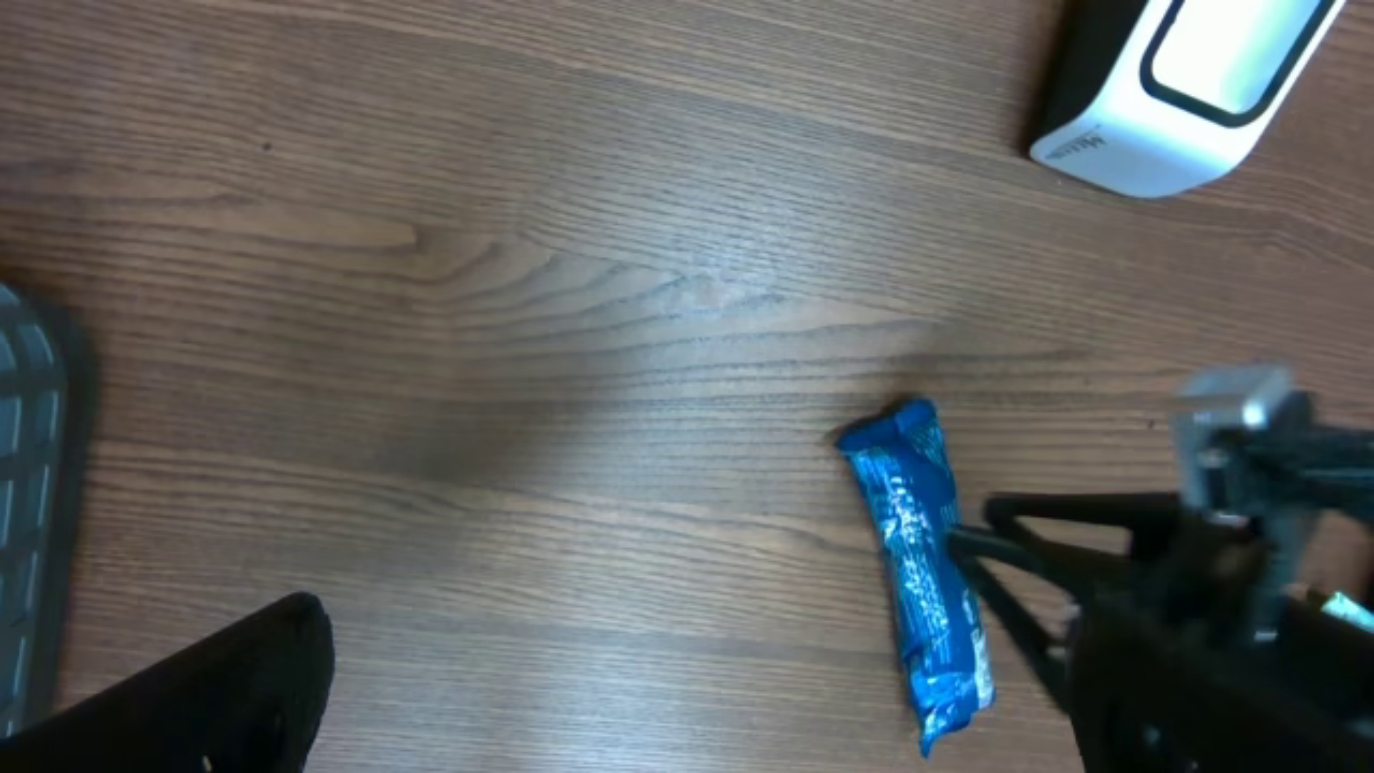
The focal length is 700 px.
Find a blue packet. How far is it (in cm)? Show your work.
Location: (889, 447)
Edges: (884, 420), (967, 722)
Size in pixels = sqrt((967 - 884)^2 + (722 - 420)^2) = 313 px
Actual size ≈ 17.9 cm
Depth = focal length * actual size / size in pixels = 700 * 17.9 / 313 = 40.0 cm
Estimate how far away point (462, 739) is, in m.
0.37
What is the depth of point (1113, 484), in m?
0.42
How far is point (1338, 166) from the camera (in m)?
0.42
